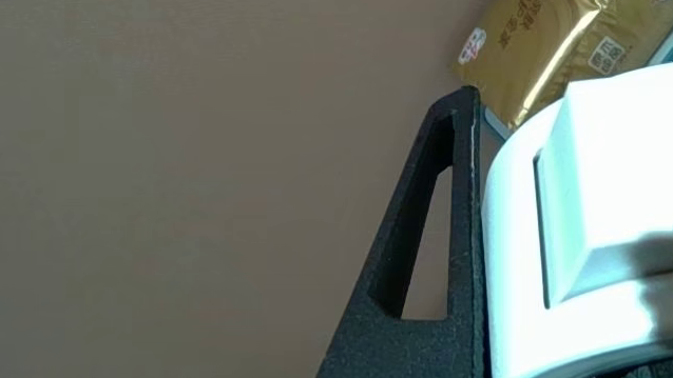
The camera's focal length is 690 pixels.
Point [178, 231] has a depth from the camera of 48.2 centimetres.
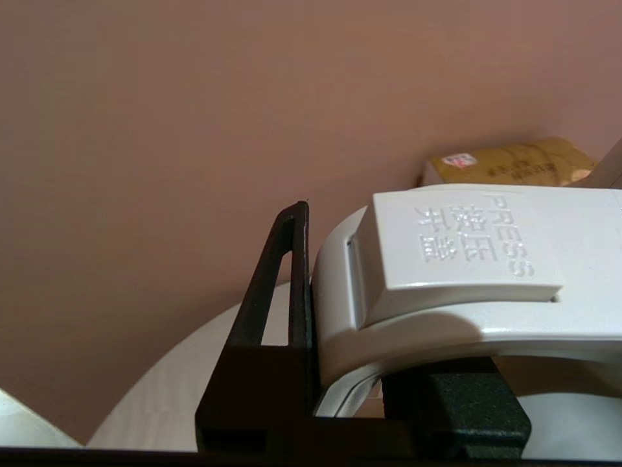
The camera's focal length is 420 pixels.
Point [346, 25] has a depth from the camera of 31.4 centimetres.
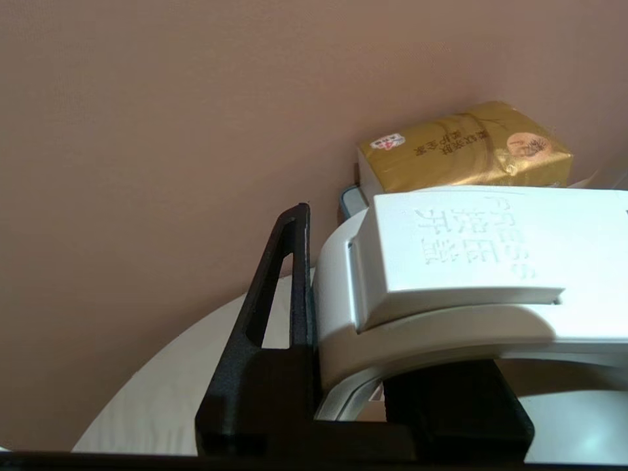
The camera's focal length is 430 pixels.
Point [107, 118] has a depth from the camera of 31.4 centimetres.
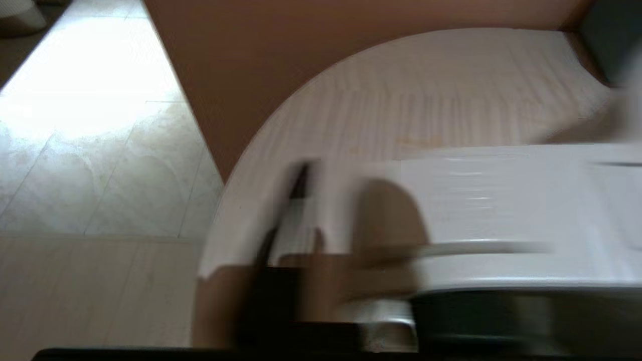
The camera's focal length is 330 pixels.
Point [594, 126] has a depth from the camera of 31.9 centimetres.
